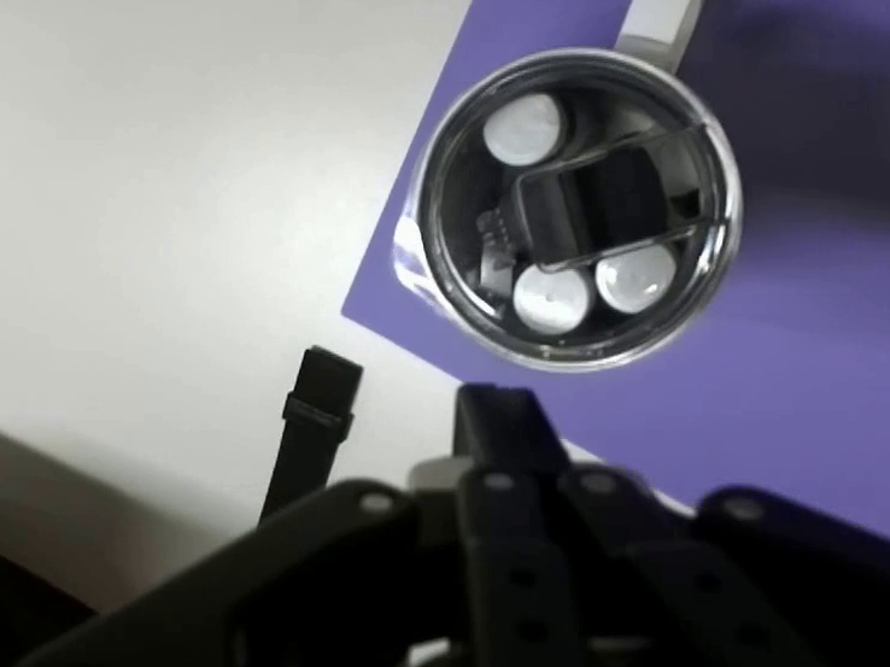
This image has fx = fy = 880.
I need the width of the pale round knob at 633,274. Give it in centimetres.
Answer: 1.8 cm
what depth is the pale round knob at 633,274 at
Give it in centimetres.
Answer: 21.6 cm
